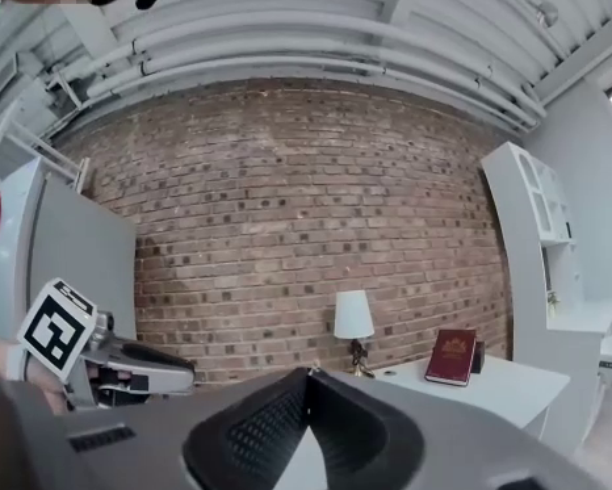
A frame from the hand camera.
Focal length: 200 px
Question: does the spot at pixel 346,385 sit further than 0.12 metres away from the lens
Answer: no

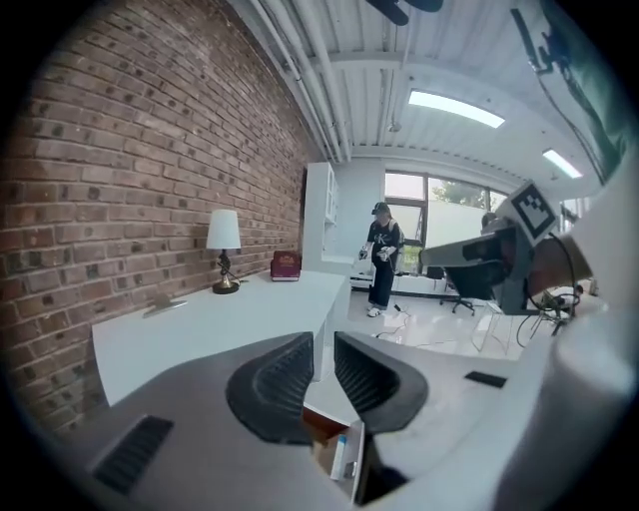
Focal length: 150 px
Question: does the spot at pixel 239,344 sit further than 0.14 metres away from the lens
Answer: yes

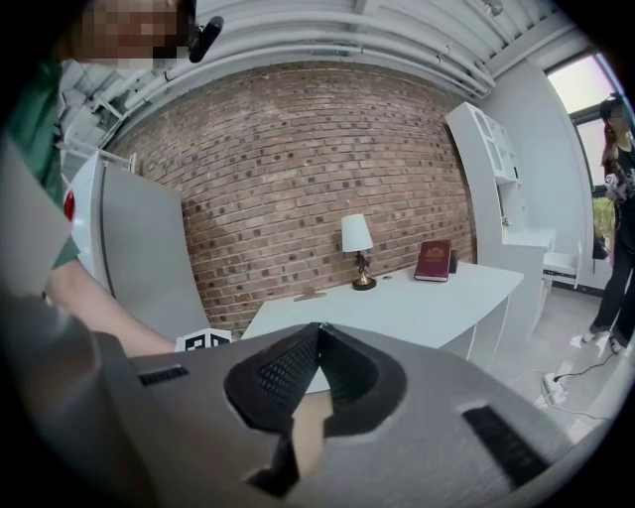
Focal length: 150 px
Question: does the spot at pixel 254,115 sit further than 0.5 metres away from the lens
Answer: yes

